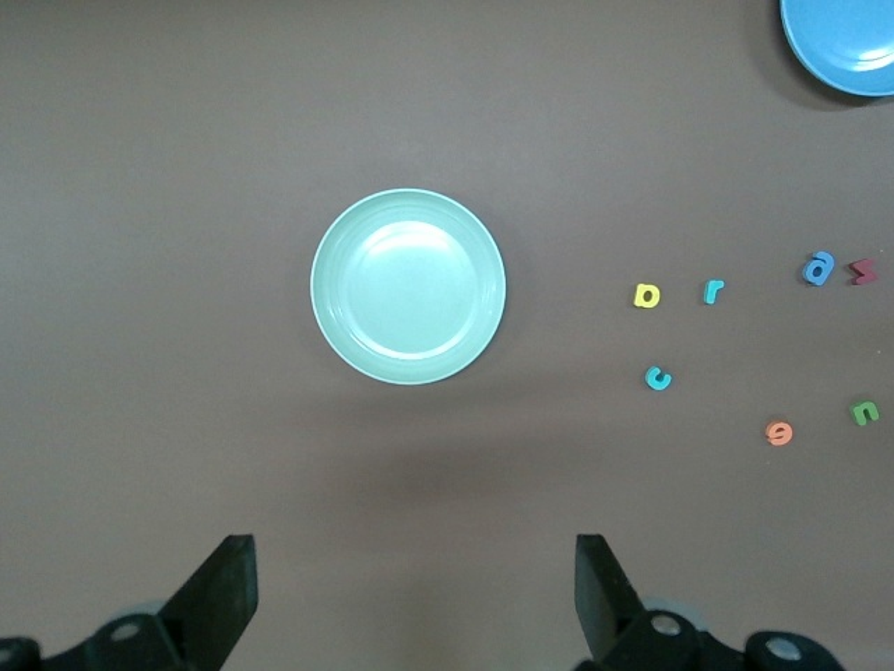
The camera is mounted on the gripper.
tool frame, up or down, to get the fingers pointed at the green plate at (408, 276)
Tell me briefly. You'd move up.
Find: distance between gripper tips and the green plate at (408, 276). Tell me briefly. The gap is 42.5 centimeters.
